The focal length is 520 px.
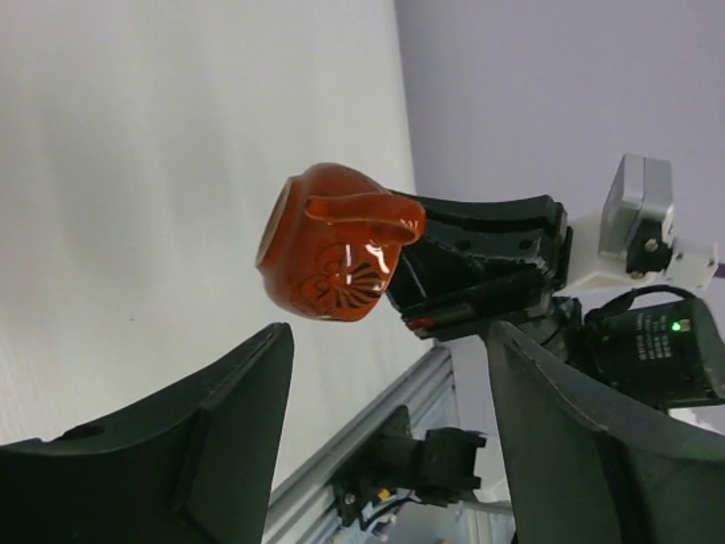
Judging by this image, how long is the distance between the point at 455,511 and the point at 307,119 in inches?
28.99

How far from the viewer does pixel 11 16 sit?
0.32 m

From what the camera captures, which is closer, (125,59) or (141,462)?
(141,462)

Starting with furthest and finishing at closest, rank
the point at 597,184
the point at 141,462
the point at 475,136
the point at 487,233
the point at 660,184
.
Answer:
the point at 475,136
the point at 597,184
the point at 487,233
the point at 660,184
the point at 141,462

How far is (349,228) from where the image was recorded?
0.24 metres

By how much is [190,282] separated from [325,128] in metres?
0.27

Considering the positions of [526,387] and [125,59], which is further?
[125,59]

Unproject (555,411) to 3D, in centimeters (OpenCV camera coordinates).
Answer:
(3.3, 2.4, 8.7)

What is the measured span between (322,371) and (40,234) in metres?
0.34

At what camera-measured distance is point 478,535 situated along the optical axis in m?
1.04

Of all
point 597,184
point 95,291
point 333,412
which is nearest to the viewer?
point 95,291

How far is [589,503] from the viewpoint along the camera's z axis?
0.07 m

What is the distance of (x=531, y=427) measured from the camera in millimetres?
102

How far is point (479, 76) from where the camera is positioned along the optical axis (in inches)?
31.84

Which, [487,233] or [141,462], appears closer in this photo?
[141,462]

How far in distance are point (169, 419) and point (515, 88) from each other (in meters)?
0.81

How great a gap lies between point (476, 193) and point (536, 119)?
5.83 inches

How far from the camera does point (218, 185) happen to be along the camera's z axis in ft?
1.53

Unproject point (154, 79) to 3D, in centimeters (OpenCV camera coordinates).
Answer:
(-16.2, -15.1, 41.0)

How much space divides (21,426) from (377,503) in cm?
46.3

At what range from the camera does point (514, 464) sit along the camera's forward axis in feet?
0.38

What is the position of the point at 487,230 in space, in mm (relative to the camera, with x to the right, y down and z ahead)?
(71, -24, 294)

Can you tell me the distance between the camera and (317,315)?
258 mm
